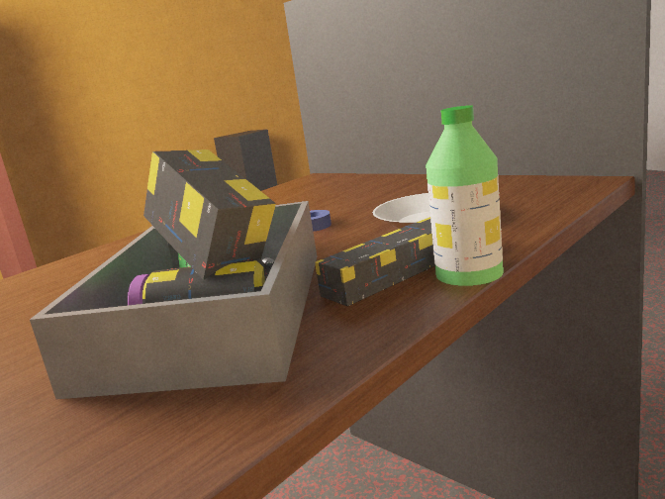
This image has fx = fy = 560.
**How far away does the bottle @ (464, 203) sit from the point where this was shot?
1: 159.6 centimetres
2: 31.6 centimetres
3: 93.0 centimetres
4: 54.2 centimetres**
4

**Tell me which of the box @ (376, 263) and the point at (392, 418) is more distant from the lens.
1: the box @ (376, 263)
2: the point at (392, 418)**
2

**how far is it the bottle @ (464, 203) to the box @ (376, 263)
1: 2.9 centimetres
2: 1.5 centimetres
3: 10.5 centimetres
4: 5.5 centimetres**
3

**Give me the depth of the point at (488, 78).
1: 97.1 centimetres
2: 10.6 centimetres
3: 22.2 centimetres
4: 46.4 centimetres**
1

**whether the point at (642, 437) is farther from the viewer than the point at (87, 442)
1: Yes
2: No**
1

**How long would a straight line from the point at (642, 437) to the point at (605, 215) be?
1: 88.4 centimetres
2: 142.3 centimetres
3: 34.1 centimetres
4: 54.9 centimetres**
1

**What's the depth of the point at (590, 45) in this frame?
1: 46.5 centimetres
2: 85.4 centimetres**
2

